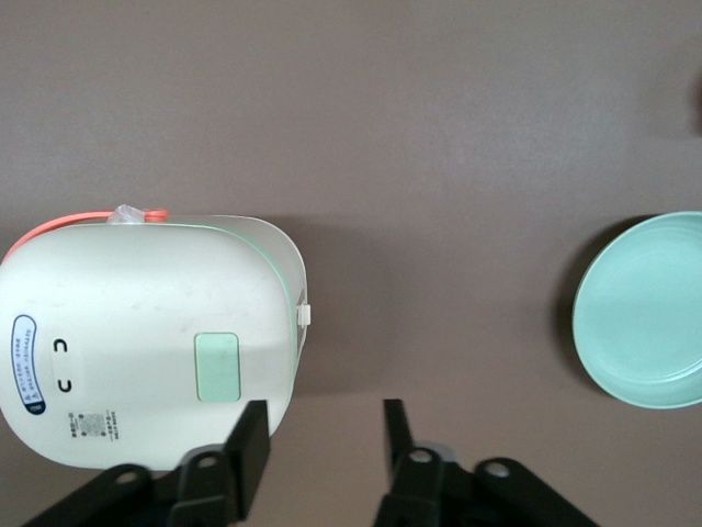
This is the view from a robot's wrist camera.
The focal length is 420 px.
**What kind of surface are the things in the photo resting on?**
They are resting on a plain, smooth, grayish-brown surface.

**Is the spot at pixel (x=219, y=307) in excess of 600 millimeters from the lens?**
no

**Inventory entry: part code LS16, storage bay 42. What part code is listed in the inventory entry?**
The part code listed is LS16.

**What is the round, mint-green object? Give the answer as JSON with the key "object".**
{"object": "plate"}

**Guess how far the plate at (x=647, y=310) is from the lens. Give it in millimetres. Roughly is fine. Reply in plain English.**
420 millimeters.

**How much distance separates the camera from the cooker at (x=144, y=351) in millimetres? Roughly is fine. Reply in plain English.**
About 244 millimeters from the camera.

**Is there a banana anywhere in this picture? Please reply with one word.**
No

